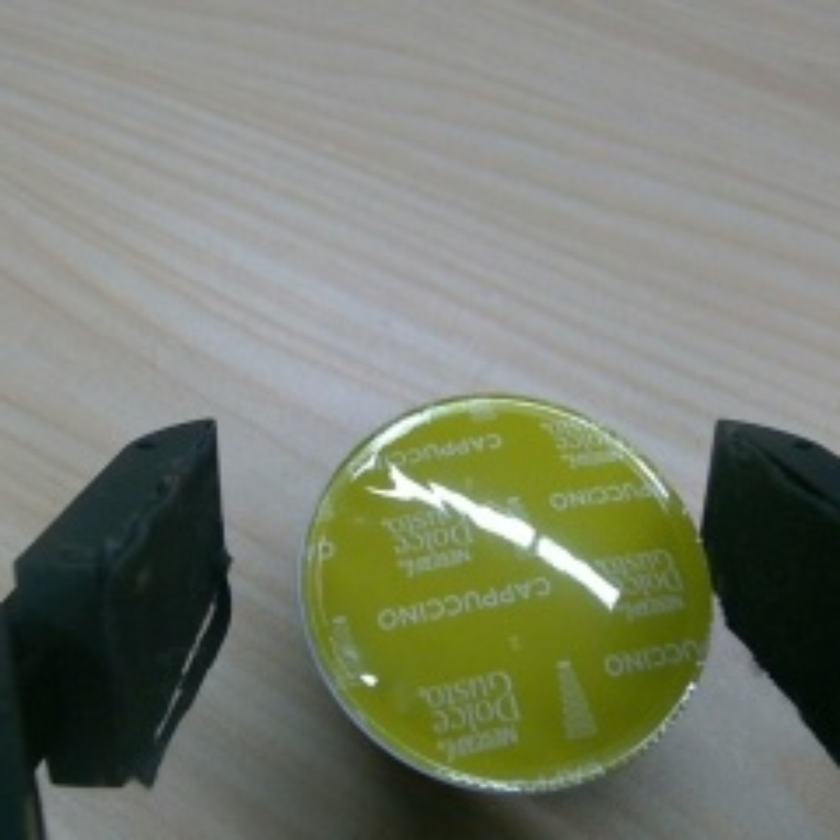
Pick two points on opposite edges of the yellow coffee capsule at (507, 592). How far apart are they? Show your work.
Physical size: about 5.0 cm
Endpoints: (507, 397), (507, 789)
Apparent size = 789 - 397 = 392 px
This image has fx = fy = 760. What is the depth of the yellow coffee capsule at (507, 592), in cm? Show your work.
Depth = focal length * physical size / apparent size = 760 * 5.0 / 392 = 9.7 cm
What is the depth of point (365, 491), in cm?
10.0
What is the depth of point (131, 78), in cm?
20.9
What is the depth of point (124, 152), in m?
0.19
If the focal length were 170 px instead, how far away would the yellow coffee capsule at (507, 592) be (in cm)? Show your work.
Depth = focal length * physical size / apparent size = 170 * 5.0 / 392 = 2.2 cm
